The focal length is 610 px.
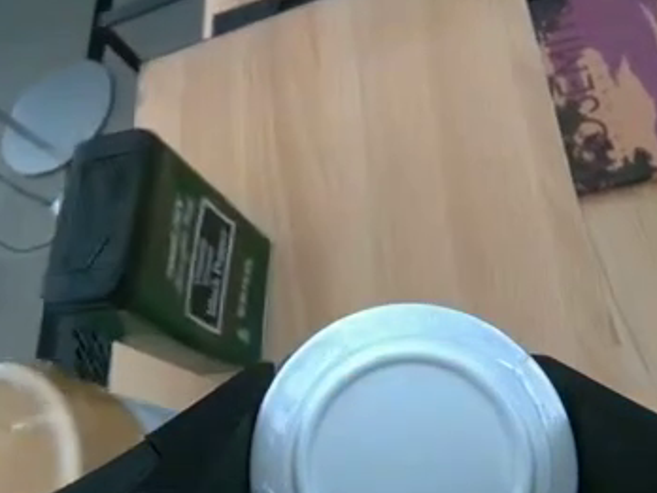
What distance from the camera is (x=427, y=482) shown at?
0.078m

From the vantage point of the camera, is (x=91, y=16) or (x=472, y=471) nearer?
(x=472, y=471)

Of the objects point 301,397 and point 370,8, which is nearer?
point 301,397

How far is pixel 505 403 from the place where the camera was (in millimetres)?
79

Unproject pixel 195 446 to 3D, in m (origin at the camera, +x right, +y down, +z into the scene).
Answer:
(-0.016, 0.024, 0.071)

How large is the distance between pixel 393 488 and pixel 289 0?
0.494m

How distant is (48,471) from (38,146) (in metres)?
1.889

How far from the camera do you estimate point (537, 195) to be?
21.9cm

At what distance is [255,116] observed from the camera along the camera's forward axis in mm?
289

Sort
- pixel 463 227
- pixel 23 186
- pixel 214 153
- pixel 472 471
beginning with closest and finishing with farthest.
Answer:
1. pixel 472 471
2. pixel 463 227
3. pixel 214 153
4. pixel 23 186

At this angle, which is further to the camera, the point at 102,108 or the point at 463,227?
the point at 102,108

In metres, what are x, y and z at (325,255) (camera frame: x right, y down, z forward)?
(-0.001, 0.004, 0.242)

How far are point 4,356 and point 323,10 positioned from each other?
1.522 m

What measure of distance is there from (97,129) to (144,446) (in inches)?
72.06

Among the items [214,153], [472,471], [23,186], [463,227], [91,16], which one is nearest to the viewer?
[472,471]

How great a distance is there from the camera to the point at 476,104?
24.5cm

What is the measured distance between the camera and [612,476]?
0.072 meters

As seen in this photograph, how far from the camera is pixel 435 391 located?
8.1 centimetres

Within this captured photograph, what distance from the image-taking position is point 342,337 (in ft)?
0.289

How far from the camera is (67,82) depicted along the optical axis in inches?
74.81

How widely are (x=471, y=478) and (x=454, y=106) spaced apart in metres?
0.194

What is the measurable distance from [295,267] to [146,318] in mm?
80

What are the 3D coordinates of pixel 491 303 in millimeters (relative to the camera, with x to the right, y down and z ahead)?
(56, 20, 208)
